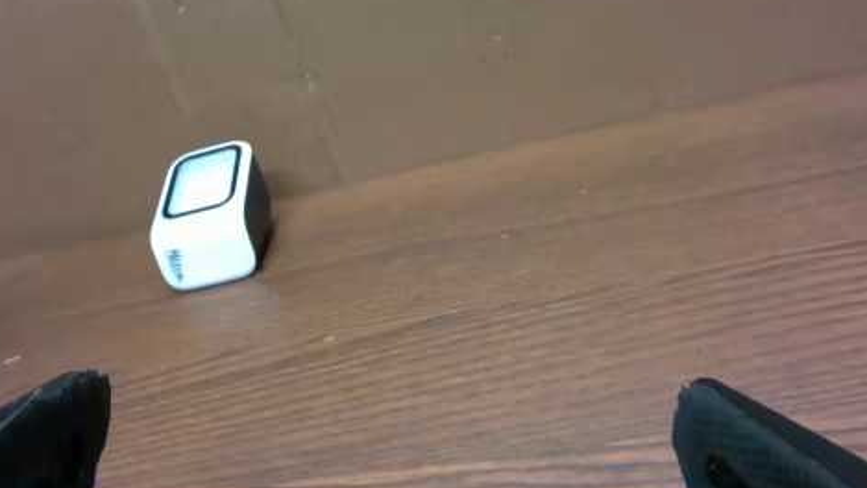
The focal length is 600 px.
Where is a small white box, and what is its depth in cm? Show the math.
Location: (209, 228)
Edge pixels: (150, 233), (269, 200)
Size in the image = √((269 − 150)² + (233 − 200)²) = 123 px
Physical size ≈ 11.5 cm
Distance from the camera = focal length × physical size / size in the image = 600 × 11.5 / 123 = 56.1 cm
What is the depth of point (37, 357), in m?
0.518
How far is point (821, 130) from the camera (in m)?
0.493
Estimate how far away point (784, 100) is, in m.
0.557
